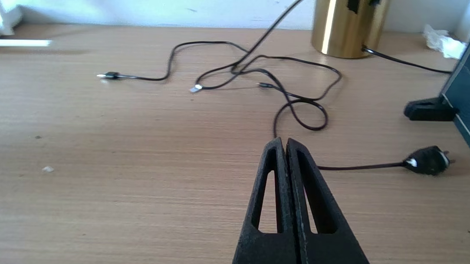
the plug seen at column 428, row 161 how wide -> About 3.1 cm across.
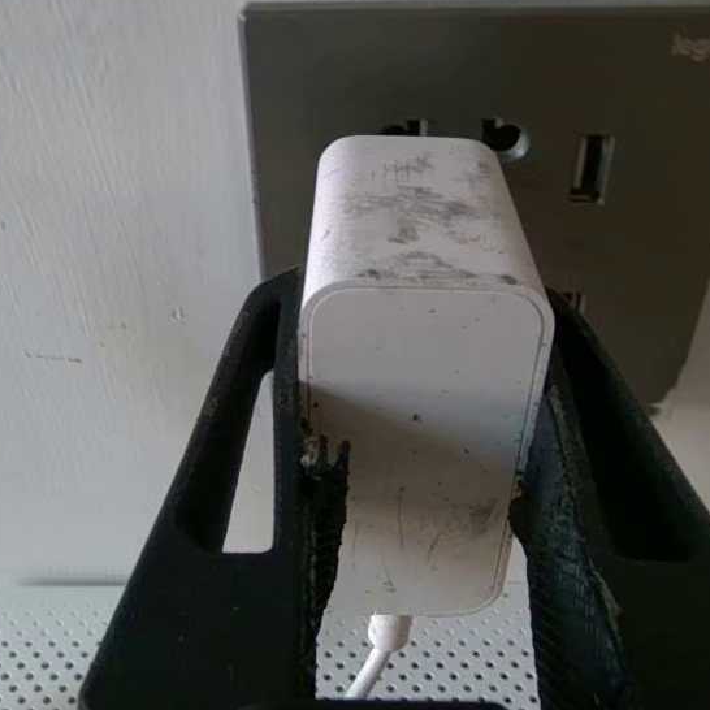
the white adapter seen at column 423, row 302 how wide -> About 2.9 cm across.
